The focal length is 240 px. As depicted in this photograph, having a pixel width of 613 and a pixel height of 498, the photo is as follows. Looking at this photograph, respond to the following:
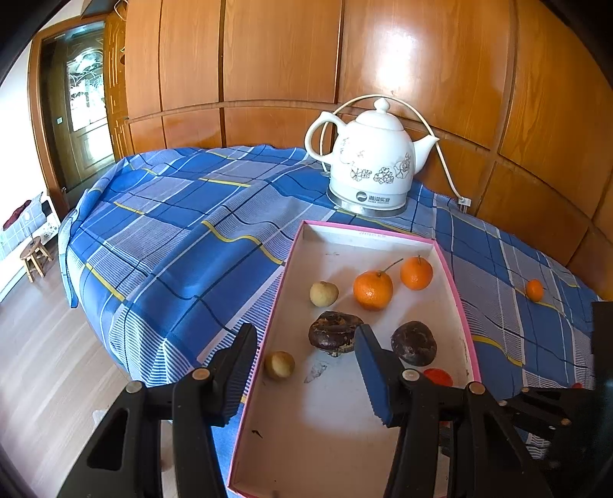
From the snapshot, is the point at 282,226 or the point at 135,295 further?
the point at 282,226

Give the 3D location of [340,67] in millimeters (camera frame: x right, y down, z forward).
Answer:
(83, -466, 395)

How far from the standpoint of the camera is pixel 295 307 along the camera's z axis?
0.234 meters

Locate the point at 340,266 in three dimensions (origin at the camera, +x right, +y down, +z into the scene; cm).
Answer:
(4.3, 0.0, 28.2)

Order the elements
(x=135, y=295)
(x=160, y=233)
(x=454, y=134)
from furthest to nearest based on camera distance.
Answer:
(x=454, y=134) > (x=160, y=233) > (x=135, y=295)

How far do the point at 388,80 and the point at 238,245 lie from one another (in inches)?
18.73

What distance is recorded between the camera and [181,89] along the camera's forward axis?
0.585 m

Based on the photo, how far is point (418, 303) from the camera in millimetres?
243

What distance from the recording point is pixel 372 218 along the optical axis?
37.2 centimetres

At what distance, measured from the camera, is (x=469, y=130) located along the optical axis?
1.155 ft

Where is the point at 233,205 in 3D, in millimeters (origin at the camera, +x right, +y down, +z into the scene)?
(-113, -99, 354)

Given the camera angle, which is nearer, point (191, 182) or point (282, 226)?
point (282, 226)

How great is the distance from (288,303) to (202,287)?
88mm

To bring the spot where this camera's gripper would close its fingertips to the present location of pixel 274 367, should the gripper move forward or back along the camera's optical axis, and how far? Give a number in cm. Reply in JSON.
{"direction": "forward", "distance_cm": 3.5}

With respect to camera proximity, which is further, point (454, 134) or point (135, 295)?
point (454, 134)

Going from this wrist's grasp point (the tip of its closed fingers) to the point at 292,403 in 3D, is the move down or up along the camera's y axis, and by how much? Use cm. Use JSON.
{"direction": "down", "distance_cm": 7.3}

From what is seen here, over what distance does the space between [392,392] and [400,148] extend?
1.166 ft

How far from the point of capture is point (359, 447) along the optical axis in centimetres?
13.7

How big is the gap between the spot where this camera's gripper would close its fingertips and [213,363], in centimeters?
6.0

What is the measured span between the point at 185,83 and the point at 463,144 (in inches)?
34.76

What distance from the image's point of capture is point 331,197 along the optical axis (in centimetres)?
41.3

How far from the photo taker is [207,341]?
0.649ft

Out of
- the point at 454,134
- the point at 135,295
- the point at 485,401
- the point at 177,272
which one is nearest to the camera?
the point at 485,401

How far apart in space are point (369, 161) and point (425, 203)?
20.4 centimetres

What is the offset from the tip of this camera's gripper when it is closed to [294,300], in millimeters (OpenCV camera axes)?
(-11, 0, 108)

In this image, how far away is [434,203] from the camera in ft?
1.443

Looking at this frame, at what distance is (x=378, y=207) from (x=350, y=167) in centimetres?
8.3
